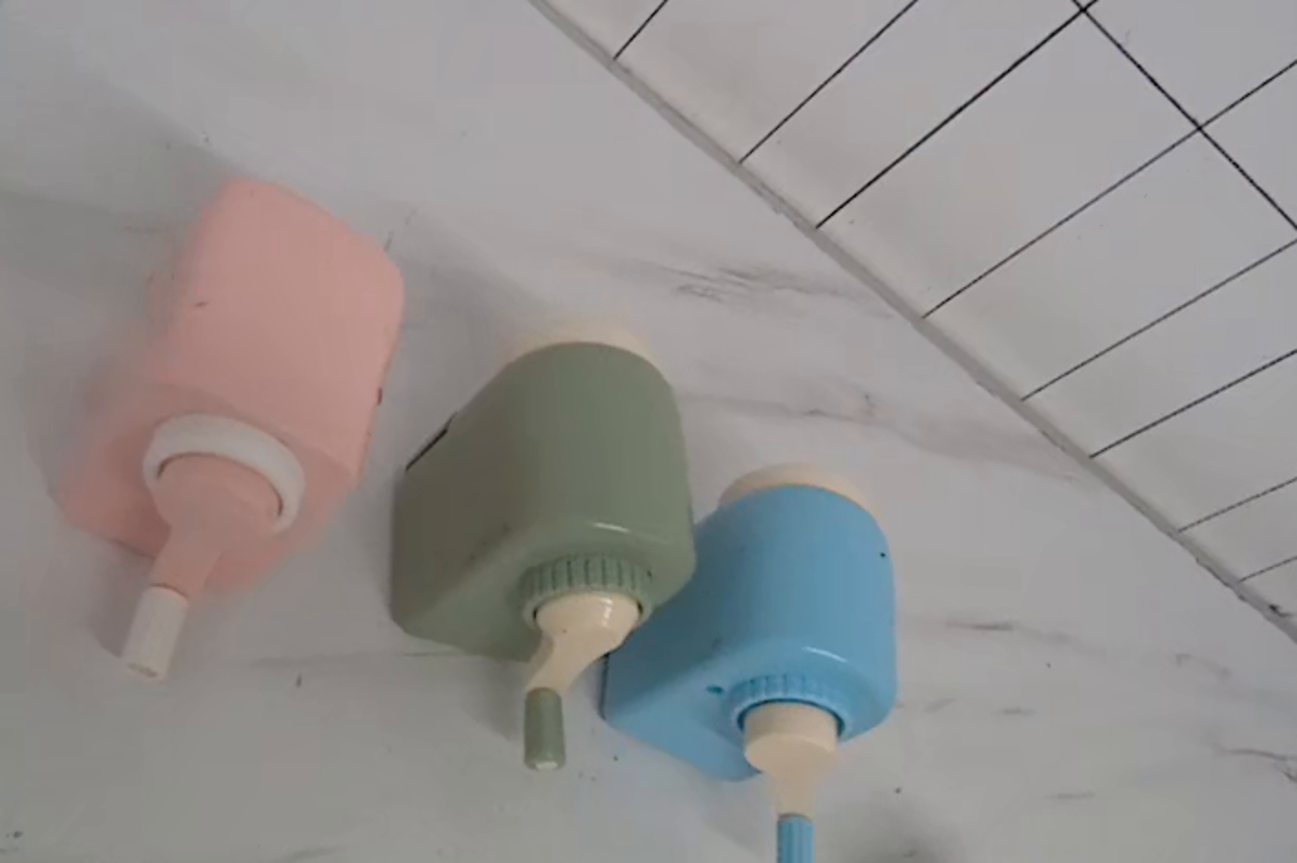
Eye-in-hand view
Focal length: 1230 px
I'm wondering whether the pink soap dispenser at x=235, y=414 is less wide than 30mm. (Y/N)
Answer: N
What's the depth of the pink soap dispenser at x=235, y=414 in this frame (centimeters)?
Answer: The pink soap dispenser at x=235, y=414 sits about 26.2cm away.
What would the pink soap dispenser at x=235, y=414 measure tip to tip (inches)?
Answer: Looks like 4.0in.
